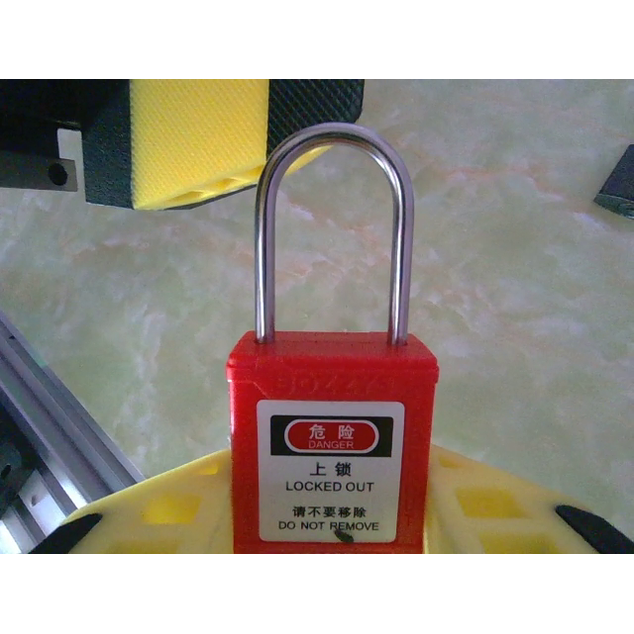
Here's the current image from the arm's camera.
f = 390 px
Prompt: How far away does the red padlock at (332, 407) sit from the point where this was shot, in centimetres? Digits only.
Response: 6.9

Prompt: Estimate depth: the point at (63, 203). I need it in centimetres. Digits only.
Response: 31.7

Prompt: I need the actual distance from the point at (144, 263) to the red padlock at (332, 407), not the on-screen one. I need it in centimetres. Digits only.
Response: 24.7

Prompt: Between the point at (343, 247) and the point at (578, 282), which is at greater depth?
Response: point at (343, 247)

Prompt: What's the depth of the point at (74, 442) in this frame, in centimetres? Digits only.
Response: 26.7

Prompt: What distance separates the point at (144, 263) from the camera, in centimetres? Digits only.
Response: 27.4

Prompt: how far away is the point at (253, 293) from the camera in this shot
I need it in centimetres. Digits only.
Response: 23.9

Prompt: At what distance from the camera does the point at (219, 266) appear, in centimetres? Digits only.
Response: 25.2

